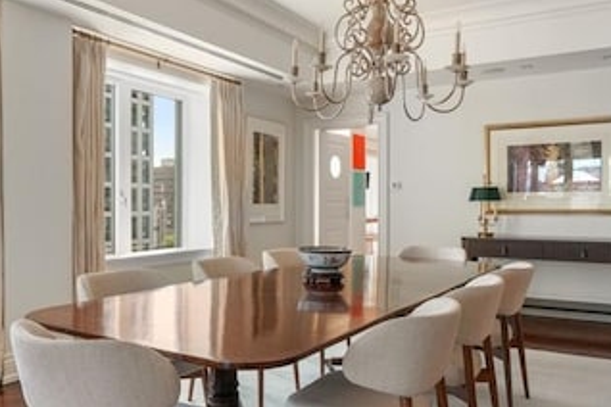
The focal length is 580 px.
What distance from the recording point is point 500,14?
5.22 metres

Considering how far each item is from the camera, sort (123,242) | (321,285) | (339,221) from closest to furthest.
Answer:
(321,285) < (123,242) < (339,221)

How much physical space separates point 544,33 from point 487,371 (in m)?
3.49

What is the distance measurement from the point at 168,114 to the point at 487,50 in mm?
3042

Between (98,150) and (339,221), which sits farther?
(339,221)

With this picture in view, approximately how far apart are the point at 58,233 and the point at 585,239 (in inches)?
180

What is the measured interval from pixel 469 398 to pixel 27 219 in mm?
2863

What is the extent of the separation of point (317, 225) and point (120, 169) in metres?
3.00

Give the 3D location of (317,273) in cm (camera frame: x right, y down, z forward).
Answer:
(5, 33, 275)

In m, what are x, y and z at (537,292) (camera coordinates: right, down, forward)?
(2.28, 0.89, 5.91)

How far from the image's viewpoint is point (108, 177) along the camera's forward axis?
193 inches

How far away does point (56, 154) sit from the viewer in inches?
152

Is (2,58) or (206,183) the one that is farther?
(206,183)

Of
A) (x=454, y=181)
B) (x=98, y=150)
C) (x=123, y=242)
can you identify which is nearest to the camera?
(x=98, y=150)

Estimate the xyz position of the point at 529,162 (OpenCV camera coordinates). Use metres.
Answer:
(2.20, -0.41, 5.90)

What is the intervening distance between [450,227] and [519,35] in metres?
2.08

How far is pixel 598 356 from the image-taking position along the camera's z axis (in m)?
4.33

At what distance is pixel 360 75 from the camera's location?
10.1 ft

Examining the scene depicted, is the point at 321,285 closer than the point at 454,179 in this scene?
Yes

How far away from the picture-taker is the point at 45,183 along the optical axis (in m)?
3.77

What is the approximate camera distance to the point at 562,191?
227 inches

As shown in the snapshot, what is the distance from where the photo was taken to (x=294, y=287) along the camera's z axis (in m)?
2.66

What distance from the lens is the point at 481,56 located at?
5.35 meters
